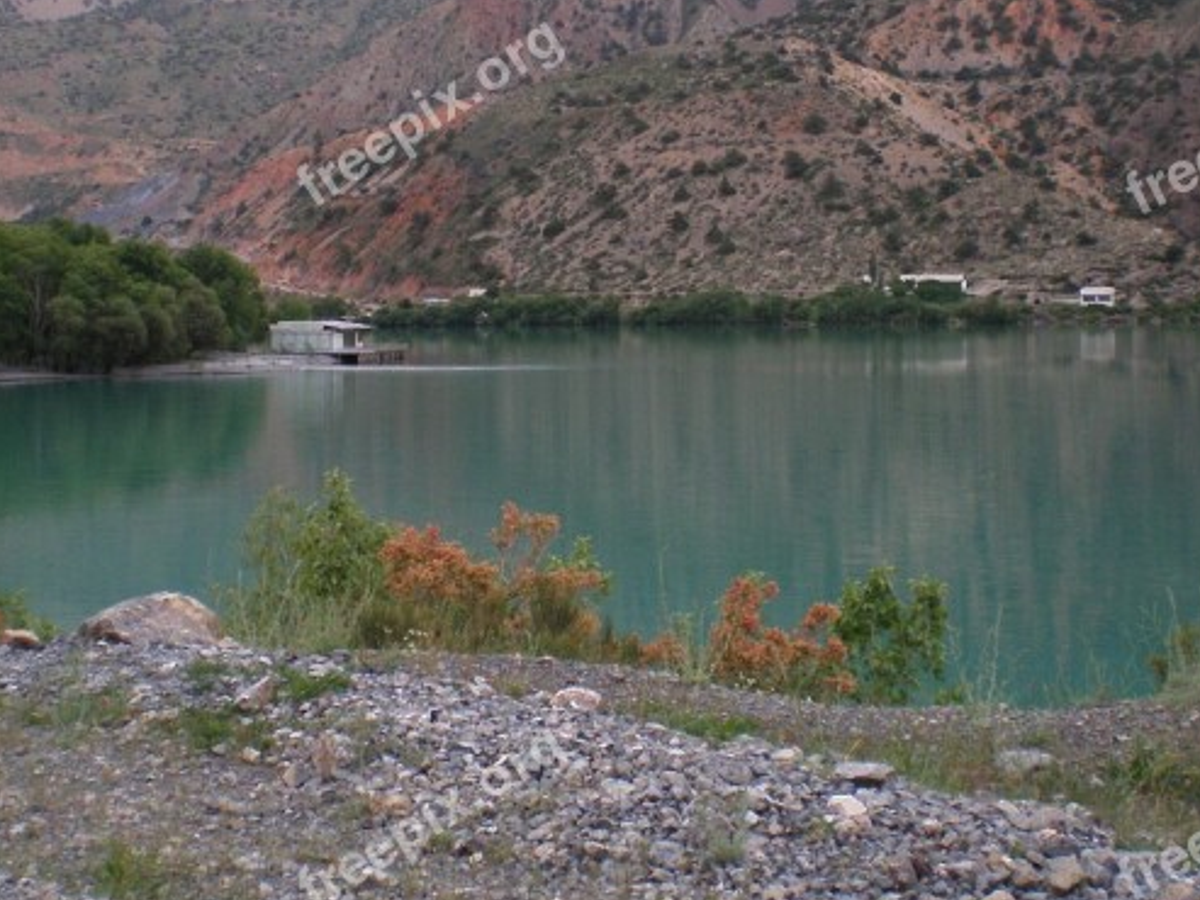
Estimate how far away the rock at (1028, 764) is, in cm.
842.2
